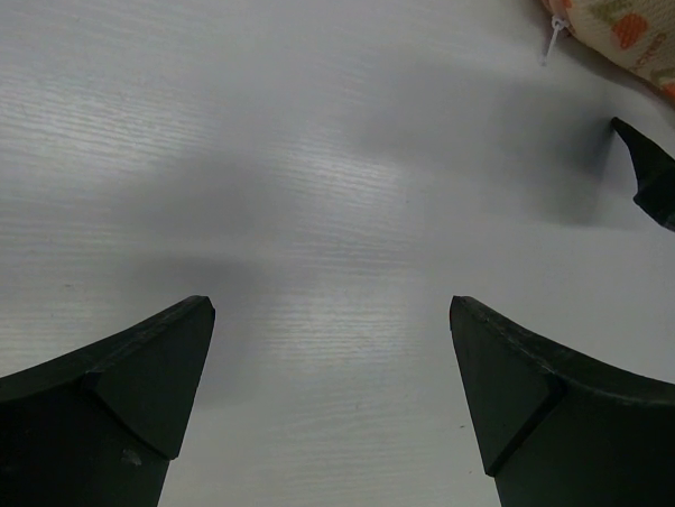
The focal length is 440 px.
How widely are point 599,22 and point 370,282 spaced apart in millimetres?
176

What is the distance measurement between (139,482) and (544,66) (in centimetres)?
27.5

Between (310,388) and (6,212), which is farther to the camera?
(310,388)

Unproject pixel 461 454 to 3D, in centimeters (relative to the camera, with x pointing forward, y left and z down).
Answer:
(27.7, -8.0, 12.9)

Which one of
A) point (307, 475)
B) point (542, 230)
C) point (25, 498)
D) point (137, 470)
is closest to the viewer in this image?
point (25, 498)

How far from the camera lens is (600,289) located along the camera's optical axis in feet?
0.97

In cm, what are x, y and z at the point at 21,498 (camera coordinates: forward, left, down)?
(6.8, 4.9, 3.8)

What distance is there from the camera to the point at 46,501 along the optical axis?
73 mm

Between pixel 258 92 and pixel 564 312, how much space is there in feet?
0.77

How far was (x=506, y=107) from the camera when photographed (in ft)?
0.81

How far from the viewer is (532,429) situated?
0.283ft

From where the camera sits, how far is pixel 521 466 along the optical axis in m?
0.09

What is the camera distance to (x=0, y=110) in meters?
0.17

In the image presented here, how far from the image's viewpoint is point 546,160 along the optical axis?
0.859ft

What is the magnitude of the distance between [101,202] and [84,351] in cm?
10.9

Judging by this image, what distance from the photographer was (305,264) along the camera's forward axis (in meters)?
0.22

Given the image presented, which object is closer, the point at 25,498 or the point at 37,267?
the point at 25,498

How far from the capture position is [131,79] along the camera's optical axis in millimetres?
182

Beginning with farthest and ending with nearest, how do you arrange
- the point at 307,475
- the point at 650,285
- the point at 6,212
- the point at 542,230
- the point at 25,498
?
the point at 650,285
the point at 542,230
the point at 307,475
the point at 6,212
the point at 25,498

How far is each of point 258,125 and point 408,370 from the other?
0.516ft

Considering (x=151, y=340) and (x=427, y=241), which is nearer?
(x=151, y=340)

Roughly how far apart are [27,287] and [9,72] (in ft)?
0.28

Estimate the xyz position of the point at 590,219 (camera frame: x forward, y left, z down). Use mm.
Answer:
(282, -166, -22)
